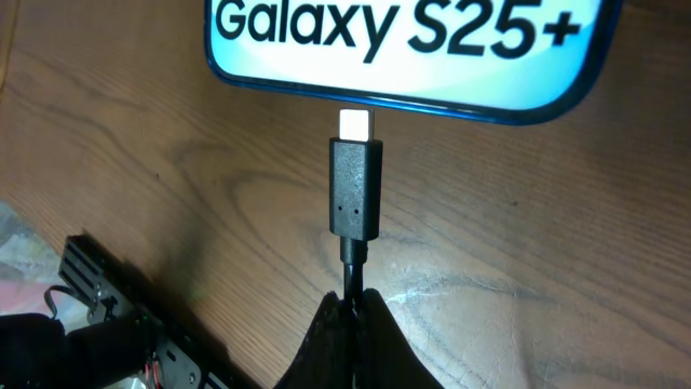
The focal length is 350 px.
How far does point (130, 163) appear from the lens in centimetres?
44.4

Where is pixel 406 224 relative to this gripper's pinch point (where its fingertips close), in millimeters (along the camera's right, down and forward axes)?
(50, -11, 174)

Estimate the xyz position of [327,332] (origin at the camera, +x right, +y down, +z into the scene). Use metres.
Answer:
(-0.003, 0.029, 0.072)

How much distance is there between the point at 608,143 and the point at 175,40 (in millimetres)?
428

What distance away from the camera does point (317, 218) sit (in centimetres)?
30.8

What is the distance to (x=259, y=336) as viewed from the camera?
338 mm

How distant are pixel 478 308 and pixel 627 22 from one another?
0.653 feet

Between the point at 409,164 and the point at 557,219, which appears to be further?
the point at 409,164

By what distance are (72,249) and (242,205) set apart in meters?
0.30

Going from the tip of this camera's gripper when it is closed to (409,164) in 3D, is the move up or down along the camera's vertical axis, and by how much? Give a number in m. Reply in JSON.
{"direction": "up", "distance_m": 0.056}

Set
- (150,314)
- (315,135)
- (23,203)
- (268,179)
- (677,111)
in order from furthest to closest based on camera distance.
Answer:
(23,203) → (150,314) → (268,179) → (315,135) → (677,111)

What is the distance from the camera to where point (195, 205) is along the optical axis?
1.258ft

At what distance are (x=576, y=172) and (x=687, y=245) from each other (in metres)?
0.07

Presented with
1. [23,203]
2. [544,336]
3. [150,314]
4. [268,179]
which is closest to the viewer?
[544,336]

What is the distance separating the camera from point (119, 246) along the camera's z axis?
453 mm

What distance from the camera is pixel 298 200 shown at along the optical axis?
12.51 inches

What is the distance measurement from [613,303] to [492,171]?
10.5 centimetres

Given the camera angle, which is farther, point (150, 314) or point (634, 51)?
point (150, 314)

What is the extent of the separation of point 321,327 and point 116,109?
504 mm

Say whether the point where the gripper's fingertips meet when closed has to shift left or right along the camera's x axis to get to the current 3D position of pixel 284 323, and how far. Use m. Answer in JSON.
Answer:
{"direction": "left", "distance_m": 0.053}

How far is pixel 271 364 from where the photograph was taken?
33.1 centimetres

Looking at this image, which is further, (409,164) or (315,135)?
(315,135)

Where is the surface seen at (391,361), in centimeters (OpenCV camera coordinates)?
(0.9, 3.0, 6.2)

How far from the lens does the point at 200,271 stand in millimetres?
380

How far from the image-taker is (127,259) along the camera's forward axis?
444 mm

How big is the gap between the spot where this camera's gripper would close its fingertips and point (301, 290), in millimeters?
230

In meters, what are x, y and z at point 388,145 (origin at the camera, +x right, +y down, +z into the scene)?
(0.036, -0.038, 0.277)
